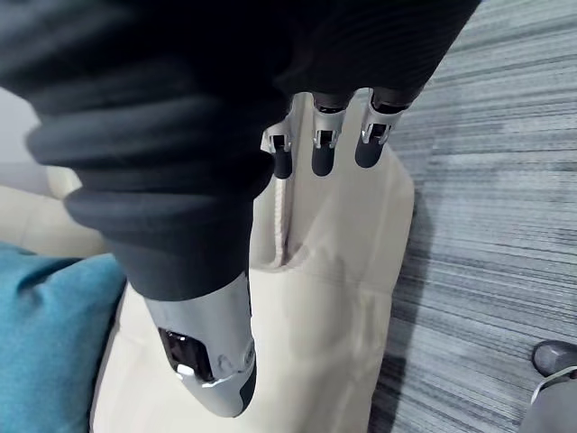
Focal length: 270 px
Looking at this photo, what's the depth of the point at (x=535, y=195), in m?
It's 0.513 meters away.

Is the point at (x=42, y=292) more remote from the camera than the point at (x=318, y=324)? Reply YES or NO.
YES

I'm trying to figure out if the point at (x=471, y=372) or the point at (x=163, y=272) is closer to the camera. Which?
That's the point at (x=163, y=272).

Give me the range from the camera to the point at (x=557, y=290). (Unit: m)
That's 0.465 meters.

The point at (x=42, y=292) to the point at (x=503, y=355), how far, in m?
About 0.839 meters.

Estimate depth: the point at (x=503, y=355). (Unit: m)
It's about 0.486 meters away.

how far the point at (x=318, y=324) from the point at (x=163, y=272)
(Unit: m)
Looks like 0.334 meters.

